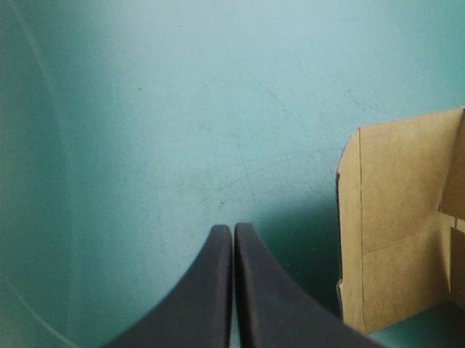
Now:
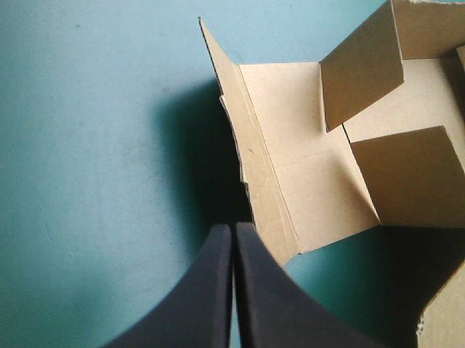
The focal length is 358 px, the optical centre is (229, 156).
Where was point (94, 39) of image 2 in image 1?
[153, 97]
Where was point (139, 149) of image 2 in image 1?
[190, 180]
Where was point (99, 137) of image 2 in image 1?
[159, 173]
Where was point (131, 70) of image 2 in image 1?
[182, 117]
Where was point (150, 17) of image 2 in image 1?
[196, 73]
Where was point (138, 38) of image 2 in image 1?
[187, 91]
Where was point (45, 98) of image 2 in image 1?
[118, 146]
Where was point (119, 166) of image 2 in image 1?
[175, 195]
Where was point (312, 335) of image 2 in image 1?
on the gripper
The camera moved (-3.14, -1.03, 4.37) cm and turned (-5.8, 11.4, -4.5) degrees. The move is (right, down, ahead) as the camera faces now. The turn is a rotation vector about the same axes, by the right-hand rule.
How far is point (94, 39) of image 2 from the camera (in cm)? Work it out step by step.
Same point in image 1: (153, 97)
Lens distortion: small
Corrected for the turn = (153, 97) rotated by (5.8, -11.4, 4.5) degrees = (78, 44)
Shift in x = 78 - 94 = -16 px
Pixels from centre = 78 - 229 = -151 px
Depth = (focal length × move right - pixels from centre × move ahead) / shift = (358 × (-3.14) - (-151) × 4.37) / (-16) = (-1124.12 - (-659.87)) / (-16) = -464.25 / (-16) = 29.0 cm
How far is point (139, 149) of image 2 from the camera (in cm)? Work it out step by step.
Same point in image 1: (190, 180)
Lens distortion: small
Corrected for the turn = (190, 180) rotated by (5.8, -11.4, 4.5) degrees = (115, 138)
Shift in x = 115 - 139 = -24 px
Pixels from centre = 115 - 229 = -114 px
Depth = (focal length × move right - pixels from centre × move ahead) / shift = (358 × (-3.14) - (-114) × 4.37) / (-24) = (-1124.12 - (-498.18)) / (-24) = -625.94 / (-24) = 26.1 cm
